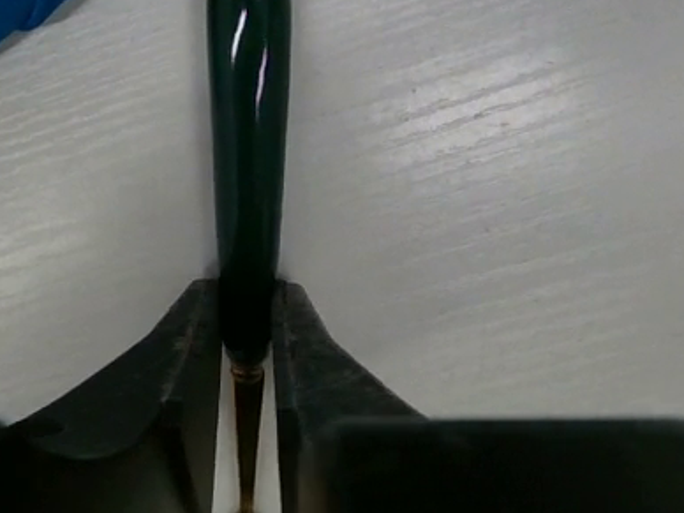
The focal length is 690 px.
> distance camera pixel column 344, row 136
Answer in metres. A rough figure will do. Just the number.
0.14
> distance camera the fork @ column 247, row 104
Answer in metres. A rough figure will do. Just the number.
0.12
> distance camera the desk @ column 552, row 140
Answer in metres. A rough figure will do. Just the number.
0.15
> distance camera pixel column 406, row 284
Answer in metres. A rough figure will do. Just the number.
0.16
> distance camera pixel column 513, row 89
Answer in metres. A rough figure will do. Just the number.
0.14
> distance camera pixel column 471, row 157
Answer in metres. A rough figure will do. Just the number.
0.14
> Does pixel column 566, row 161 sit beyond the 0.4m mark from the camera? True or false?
False.
